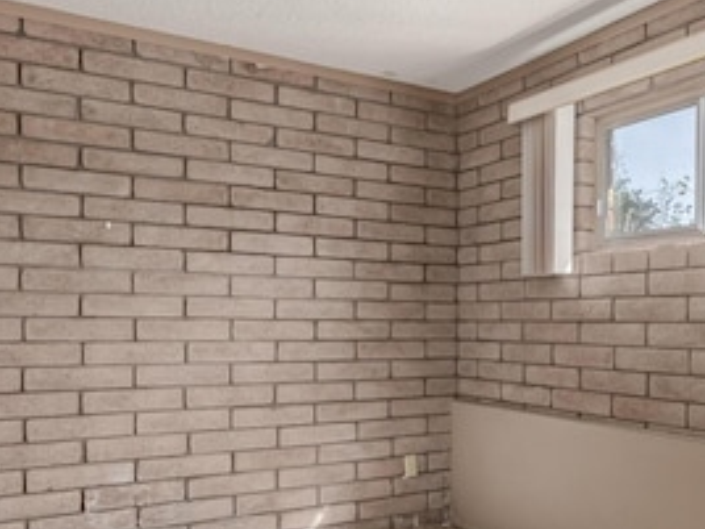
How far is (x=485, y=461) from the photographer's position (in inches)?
149

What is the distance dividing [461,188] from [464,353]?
0.90 metres

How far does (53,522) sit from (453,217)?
236 cm

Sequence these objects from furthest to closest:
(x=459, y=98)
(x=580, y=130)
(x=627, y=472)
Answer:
(x=459, y=98)
(x=580, y=130)
(x=627, y=472)

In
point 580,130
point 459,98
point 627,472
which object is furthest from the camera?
point 459,98

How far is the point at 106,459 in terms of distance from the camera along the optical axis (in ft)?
11.3

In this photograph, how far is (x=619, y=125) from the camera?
3.27 metres

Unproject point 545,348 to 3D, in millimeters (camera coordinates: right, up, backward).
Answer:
(901, -390, -3440)

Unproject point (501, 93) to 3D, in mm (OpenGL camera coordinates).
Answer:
(761, 846, -3853)

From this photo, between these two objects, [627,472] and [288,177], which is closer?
[627,472]

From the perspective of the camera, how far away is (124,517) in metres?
3.44

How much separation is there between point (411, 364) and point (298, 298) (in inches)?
27.7

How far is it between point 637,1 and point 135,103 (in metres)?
2.14

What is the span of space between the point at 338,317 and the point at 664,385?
66.6 inches

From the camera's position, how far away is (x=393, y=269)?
159 inches

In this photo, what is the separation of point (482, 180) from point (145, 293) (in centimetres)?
171

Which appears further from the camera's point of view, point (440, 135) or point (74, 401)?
point (440, 135)

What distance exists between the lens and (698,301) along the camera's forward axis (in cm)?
265

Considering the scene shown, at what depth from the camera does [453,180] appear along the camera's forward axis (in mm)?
4204

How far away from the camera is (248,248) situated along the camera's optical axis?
12.2ft

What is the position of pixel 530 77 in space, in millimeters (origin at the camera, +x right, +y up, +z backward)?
(861, 882, -3653)

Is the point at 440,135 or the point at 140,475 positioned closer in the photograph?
the point at 140,475

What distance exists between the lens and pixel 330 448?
384 centimetres
